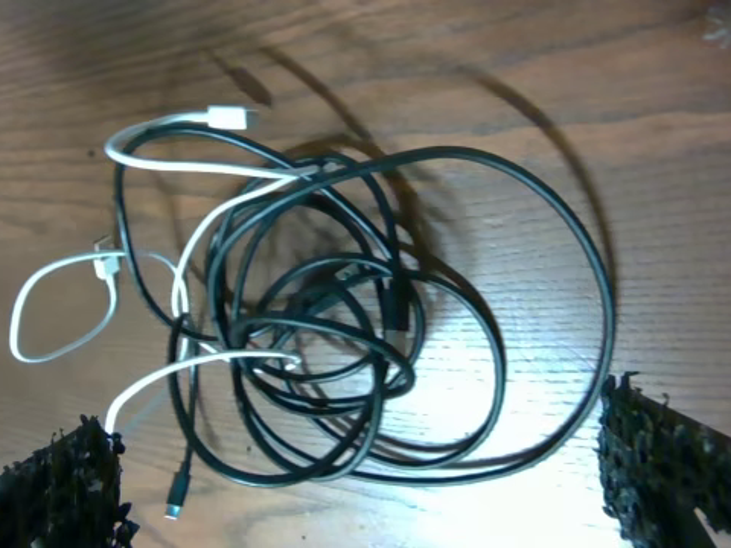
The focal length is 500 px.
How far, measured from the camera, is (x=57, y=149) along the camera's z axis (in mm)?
303

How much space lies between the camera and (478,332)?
0.234 meters

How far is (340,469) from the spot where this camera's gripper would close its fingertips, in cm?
16.6

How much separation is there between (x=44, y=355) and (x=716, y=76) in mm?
430

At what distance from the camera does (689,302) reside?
0.200m

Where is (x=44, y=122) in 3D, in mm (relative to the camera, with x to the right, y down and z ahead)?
(-204, -97, 301)

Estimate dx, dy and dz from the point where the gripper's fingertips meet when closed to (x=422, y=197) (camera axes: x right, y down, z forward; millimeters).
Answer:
(31, -69, 133)

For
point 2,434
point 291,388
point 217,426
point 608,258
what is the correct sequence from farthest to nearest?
1. point 2,434
2. point 217,426
3. point 291,388
4. point 608,258

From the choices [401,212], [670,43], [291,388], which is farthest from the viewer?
[291,388]

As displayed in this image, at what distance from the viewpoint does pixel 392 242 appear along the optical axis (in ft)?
0.759

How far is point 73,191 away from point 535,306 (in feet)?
0.933

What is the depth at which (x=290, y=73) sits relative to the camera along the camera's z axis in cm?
23.5

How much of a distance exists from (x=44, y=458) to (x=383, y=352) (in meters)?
0.158

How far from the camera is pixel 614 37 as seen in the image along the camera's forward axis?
187mm

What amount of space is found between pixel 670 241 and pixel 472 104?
3.74 inches

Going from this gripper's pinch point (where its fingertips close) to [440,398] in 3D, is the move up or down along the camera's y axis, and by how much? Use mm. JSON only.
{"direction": "down", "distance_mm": 28}

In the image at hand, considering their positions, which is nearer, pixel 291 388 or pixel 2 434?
pixel 291 388

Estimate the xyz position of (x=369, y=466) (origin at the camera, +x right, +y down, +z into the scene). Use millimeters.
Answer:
(2, 108, 277)

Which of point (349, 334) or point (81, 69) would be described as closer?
point (349, 334)

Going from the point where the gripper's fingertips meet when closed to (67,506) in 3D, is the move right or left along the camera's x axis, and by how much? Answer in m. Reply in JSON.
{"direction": "left", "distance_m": 0.045}

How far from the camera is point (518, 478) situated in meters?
0.245

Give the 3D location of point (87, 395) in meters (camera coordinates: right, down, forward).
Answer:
(-0.206, 0.090, 0.354)

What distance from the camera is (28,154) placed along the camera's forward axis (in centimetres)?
31.4

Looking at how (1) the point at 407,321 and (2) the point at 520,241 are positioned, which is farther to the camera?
(1) the point at 407,321

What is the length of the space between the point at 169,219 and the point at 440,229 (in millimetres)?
160

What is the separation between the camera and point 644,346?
0.687ft

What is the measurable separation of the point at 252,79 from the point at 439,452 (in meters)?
0.212
